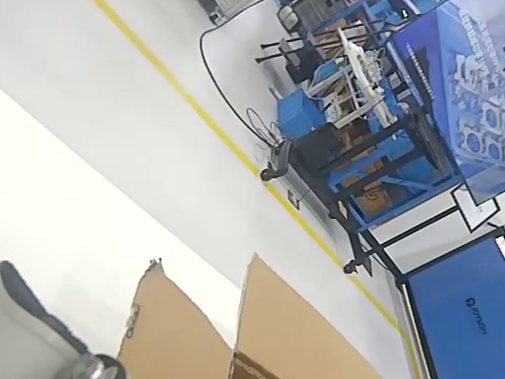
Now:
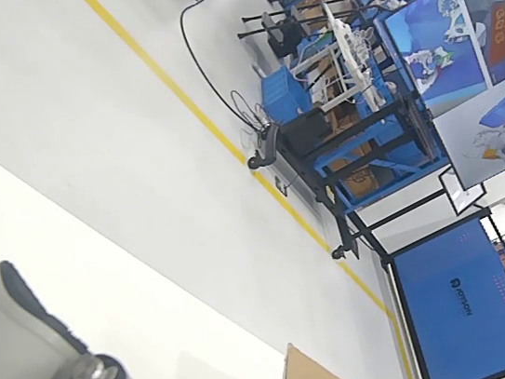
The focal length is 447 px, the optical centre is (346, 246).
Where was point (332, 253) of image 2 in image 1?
[344, 268]
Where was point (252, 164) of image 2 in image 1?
[265, 176]
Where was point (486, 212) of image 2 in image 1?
[502, 231]
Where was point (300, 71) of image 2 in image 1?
[315, 92]
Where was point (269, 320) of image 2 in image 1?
hidden
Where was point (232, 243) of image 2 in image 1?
[241, 247]
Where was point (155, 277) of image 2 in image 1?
[139, 211]
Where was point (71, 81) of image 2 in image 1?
[90, 85]
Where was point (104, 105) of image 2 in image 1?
[121, 110]
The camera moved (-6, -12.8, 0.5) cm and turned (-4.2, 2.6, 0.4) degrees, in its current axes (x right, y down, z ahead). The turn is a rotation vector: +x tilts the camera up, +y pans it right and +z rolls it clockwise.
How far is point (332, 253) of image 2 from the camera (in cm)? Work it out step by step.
Same point in image 1: (344, 268)
Lens distortion: small
Corrected for the turn = (344, 268) rotated by (4.2, -2.6, -0.4) degrees = (324, 235)
Shift in y = 235 - 253 = -18 px
Pixels from centre = 235 - 246 = -11 px
Depth = (focal length · move down - pixels from centre · move ahead) / shift = (447 · (-12.8) - (-11) · 0.5) / (-18) = (-5721.6 - (-5.5)) / (-18) = -5716.1 / (-18) = 317.6 cm
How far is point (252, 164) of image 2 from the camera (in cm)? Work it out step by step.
Same point in image 1: (265, 176)
Lens distortion: small
Corrected for the turn = (265, 176) rotated by (4.2, -2.6, -0.4) degrees = (242, 142)
Shift in y = 142 - 164 = -22 px
Pixels from centre = 142 - 246 = -104 px
Depth = (focal length · move down - pixels from centre · move ahead) / shift = (447 · (-12.8) - (-104) · 0.5) / (-22) = (-5721.6 - (-52)) / (-22) = -5669.6 / (-22) = 257.7 cm
